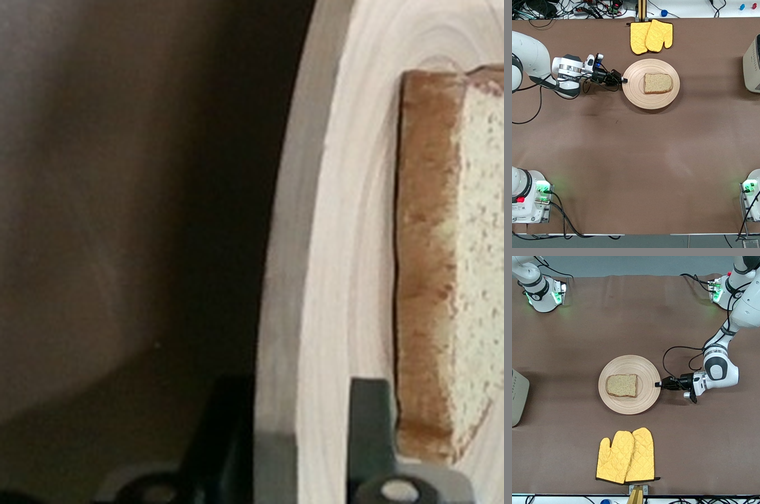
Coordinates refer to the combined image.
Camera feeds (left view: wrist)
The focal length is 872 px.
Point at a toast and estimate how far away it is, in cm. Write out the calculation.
Position in the image: (498, 236)
Edges: (485, 423), (492, 66)
Span in the image = √((492 − 485)² + (423 − 66)²) = 357 px
True span ≈ 10.5 cm
Distance from the camera = focal length × true span ÷ span in the image = 872 × 10.5 ÷ 357 = 25.6 cm
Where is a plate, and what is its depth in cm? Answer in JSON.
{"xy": [404, 14], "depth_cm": 22.3}
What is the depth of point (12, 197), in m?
0.14
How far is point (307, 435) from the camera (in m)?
0.14
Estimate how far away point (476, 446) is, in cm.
28.9
